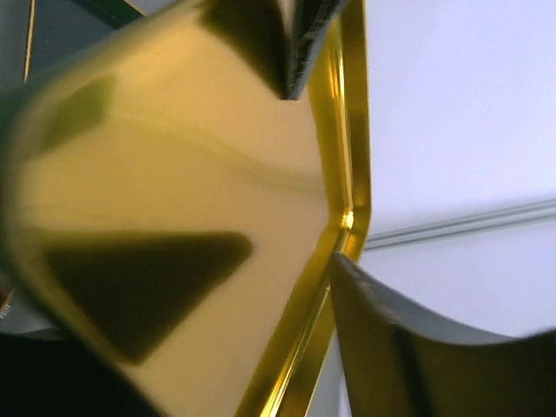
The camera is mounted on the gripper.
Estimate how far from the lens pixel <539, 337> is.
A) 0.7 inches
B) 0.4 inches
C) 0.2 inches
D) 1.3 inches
D) 1.3 inches
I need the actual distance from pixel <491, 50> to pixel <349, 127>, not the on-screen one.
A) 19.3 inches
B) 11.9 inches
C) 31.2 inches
A) 19.3 inches
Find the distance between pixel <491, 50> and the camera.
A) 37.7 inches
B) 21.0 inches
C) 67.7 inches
B) 21.0 inches
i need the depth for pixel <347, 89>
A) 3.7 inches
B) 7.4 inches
B) 7.4 inches
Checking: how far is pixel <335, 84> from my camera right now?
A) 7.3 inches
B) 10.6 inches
A) 7.3 inches
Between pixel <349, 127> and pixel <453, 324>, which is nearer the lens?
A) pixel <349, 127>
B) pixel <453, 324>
B) pixel <453, 324>
